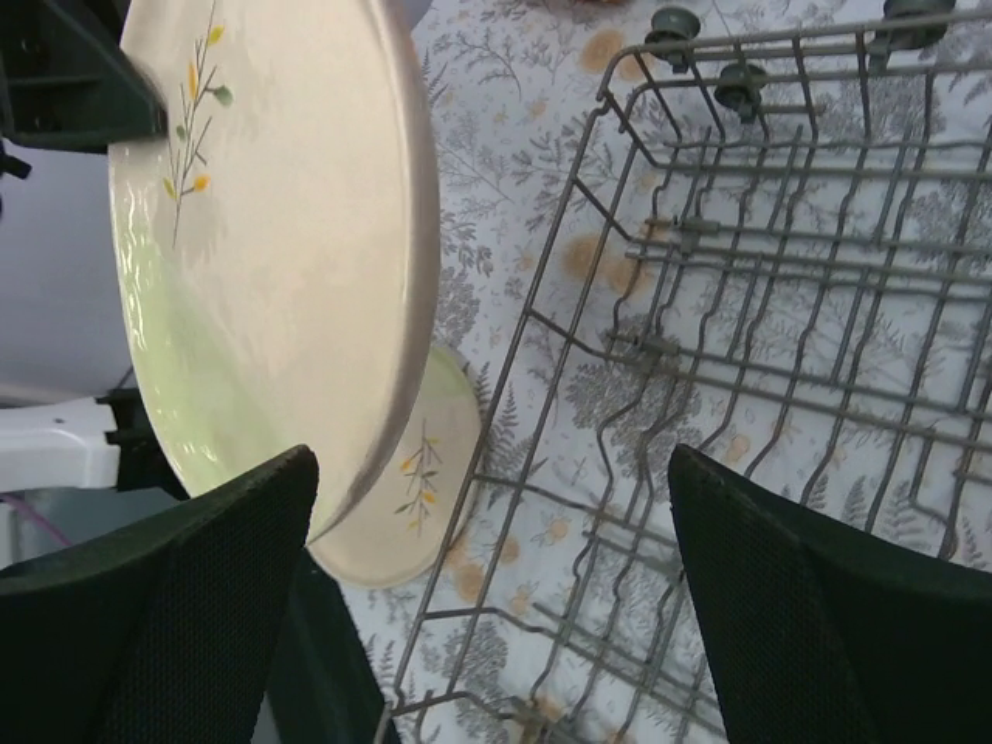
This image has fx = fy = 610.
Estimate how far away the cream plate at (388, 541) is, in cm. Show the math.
Physical size ~ 18.7 cm
Opposite edges: (353, 583), (473, 392)
Size in pixels = sqrt((473 - 353)**2 + (583 - 392)**2) = 226 px
Depth = focal length * physical size / size in pixels = 610 * 18.7 / 226 = 50.5 cm
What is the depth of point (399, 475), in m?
0.498
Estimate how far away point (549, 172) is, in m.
0.494
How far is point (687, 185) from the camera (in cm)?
41.9
